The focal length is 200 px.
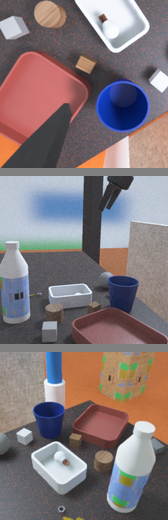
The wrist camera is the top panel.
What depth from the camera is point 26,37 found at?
1.363 ft

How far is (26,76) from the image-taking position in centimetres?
43.0

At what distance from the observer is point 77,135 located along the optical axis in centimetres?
44.3

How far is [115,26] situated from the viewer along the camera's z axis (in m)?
0.351

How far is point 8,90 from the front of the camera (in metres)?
0.443

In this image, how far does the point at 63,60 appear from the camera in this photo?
1.351 feet

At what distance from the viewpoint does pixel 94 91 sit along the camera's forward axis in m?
0.414
